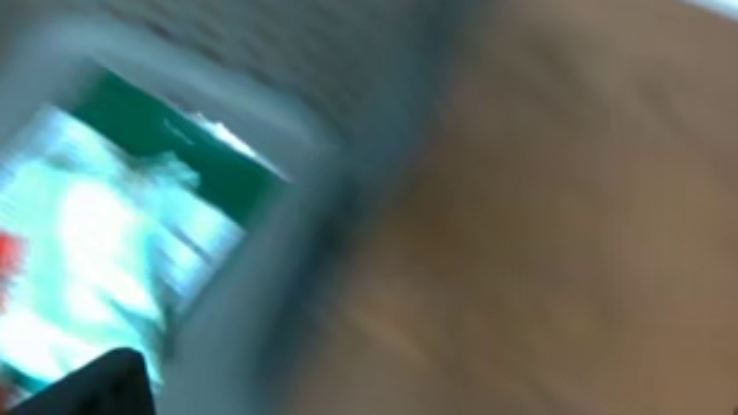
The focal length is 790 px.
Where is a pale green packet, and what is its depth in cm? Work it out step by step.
Position in the image: (129, 191)
Edge pixels: (5, 380), (170, 107)
Size in the image = √((170 − 5)² + (380 − 107)²) = 319 px
Real size ≈ 17.9 cm
Depth = focal length × real size / size in the image = 790 × 17.9 / 319 = 44.3 cm
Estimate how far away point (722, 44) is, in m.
0.630
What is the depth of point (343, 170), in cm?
49.3
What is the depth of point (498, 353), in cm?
49.5
